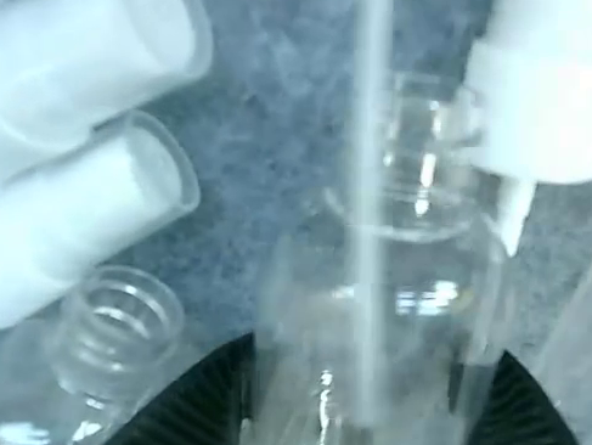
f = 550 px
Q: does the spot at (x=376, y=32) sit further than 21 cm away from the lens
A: No
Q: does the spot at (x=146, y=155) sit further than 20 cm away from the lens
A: No
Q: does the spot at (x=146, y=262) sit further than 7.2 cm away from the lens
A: Yes
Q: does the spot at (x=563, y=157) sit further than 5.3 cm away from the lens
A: Yes
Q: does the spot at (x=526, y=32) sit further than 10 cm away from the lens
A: No
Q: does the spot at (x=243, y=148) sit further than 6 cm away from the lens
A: Yes
